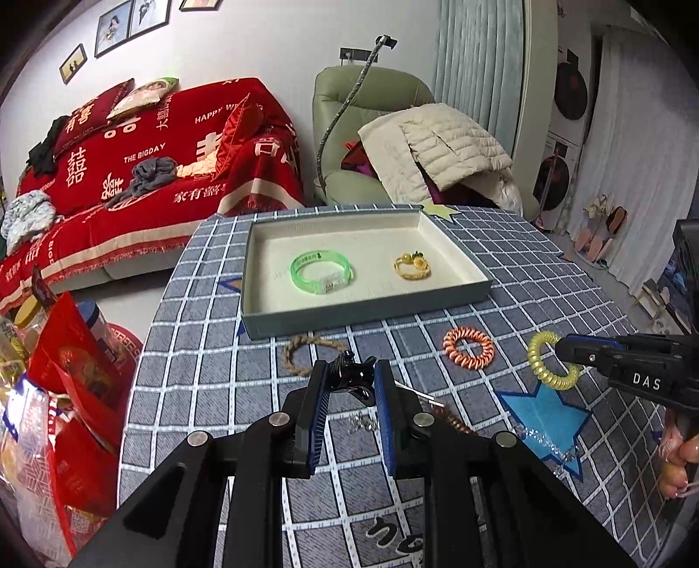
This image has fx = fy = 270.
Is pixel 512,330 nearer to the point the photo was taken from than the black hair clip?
no
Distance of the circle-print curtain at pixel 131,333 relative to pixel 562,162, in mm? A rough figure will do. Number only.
not visible
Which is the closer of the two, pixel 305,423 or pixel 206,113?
pixel 305,423
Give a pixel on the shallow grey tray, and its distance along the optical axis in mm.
306,321, 261 millimeters
